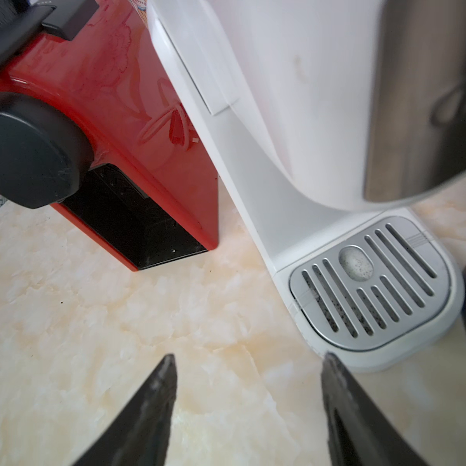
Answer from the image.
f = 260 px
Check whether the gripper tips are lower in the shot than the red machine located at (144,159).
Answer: Yes.
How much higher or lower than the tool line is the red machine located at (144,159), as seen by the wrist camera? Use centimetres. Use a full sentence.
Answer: In the gripper frame, the vertical correction needed to align with the red machine located at (144,159) is 3.8cm up.
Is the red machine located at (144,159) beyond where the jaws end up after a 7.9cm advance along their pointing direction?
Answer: Yes.
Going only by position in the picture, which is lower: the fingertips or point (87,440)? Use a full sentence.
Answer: In the picture, point (87,440) appears lower than the fingertips.
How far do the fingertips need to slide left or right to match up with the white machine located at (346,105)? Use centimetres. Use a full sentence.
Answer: With respect to the gripper tips, the lateral displacement of the white machine located at (346,105) is 1.7cm to the right.
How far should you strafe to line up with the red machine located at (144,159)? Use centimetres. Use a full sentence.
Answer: The off-center distance of the red machine located at (144,159) from the gripper centerline is 8.3cm to the left.
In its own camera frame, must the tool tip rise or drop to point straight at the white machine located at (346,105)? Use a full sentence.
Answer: For the jaws to point directly at the white machine located at (346,105), the camera frame direction is up.
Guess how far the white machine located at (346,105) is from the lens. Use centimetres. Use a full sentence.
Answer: The camera is separated from the white machine located at (346,105) by 4.6cm.
